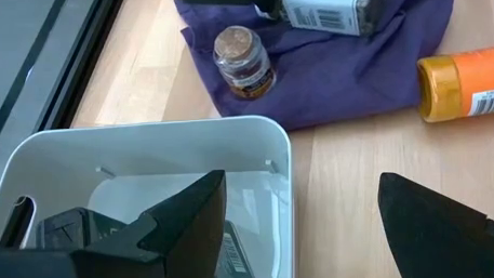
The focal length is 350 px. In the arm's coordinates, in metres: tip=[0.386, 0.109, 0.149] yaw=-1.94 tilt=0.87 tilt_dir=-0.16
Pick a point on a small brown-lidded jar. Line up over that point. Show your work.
Small brown-lidded jar: at (241, 61)
Going straight down, the gripper lands at: (331, 260)
Error right in the image ≈ -0.050 m
Error up in the image ≈ 0.136 m
Image right, in the arm's axes = (cos(yaw), sin(yaw)) = (cos(-1.94), sin(-1.94)) = (-0.361, -0.933)
Image up, in the arm's axes = (-sin(yaw), cos(yaw)) = (0.933, -0.361)
Move = error right · image right + error up · image up = -0.050 · (-0.361, -0.933) + 0.136 · (0.933, -0.361) = (0.145, -0.002) m
Goal = tip + move = (0.386, 0.109) + (0.145, -0.002) = (0.531, 0.107) m
Length of the move = √(0.145² + (-0.002)²) = 0.145 m
Already lined up (within 0.02 m)? 0.145 ≥ 0.02, so no
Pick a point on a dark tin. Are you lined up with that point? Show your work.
Dark tin: at (229, 266)
Going straight down, the gripper lands at: (331, 260)
Error right in the image ≈ -0.062 m
Error up in the image ≈ -0.007 m
Image right, in the arm's axes = (cos(yaw), sin(yaw)) = (cos(-1.94), sin(-1.94)) = (-0.361, -0.933)
Image up, in the arm's axes = (-sin(yaw), cos(yaw)) = (0.933, -0.361)
Move = error right · image right + error up · image up = -0.062 · (-0.361, -0.933) + (-0.007) · (0.933, -0.361) = (0.016, 0.060) m
Goal = tip + move = (0.386, 0.109) + (0.016, 0.060) = (0.402, 0.169) m
Length of the move = √(0.016² + 0.060²) = 0.062 m
Lined up (within 0.02 m)? 0.062 ≥ 0.02, so no
